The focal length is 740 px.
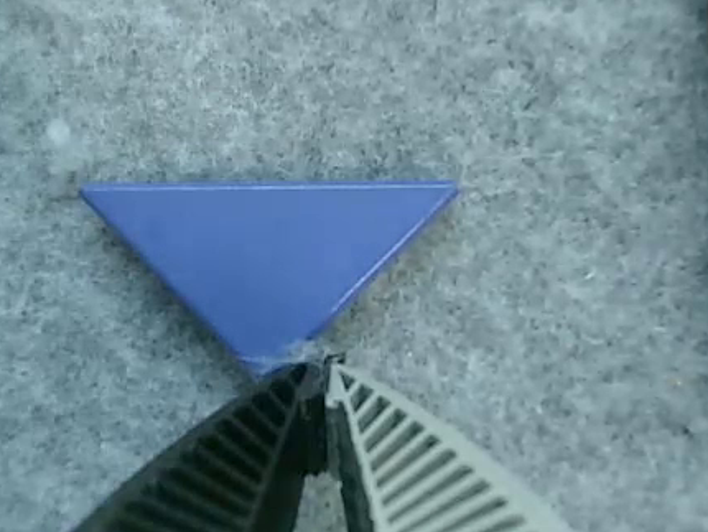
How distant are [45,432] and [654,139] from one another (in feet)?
0.377

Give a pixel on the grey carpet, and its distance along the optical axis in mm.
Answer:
[20,42], 131 mm

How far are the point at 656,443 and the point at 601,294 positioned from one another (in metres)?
0.026

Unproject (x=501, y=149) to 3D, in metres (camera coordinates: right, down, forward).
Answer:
(0.025, -0.020, 0.127)

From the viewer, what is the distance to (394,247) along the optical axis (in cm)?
12.0

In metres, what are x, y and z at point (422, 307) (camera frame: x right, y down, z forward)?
(0.012, 0.007, 0.126)

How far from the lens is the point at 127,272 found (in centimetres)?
12.8

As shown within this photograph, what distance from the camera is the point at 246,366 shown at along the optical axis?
0.400 ft

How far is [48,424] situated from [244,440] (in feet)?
0.145

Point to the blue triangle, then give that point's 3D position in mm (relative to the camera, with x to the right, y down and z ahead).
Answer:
(267, 247), at (-14, -3, 121)

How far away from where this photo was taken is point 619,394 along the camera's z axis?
0.407ft

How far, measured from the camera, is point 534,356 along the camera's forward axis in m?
0.125

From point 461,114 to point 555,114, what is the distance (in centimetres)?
1.6

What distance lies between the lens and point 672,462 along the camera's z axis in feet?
0.404

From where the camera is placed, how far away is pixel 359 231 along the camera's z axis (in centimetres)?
12.1

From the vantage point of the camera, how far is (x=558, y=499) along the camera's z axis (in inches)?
4.88
